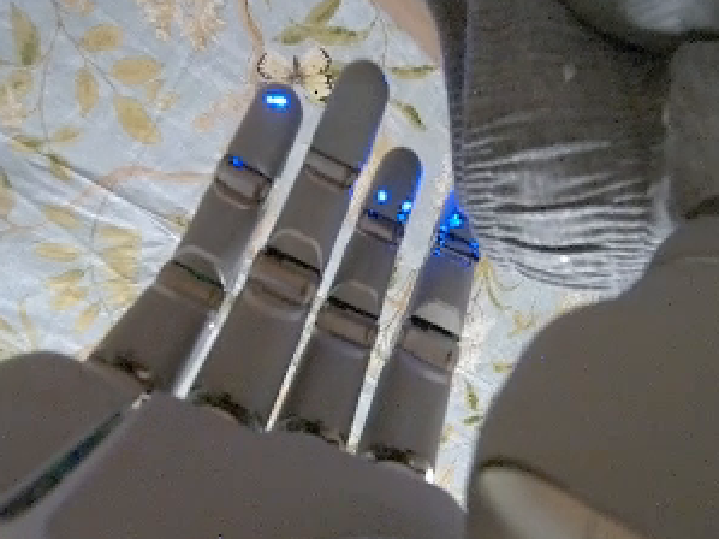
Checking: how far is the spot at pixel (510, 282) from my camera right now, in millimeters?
722 millimeters
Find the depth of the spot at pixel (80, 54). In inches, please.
15 inches
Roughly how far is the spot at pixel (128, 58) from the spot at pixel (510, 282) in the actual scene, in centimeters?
52 centimeters
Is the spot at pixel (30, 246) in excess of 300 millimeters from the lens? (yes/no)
yes
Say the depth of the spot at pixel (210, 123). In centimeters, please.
45 centimeters
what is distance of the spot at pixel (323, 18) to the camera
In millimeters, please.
476 millimeters
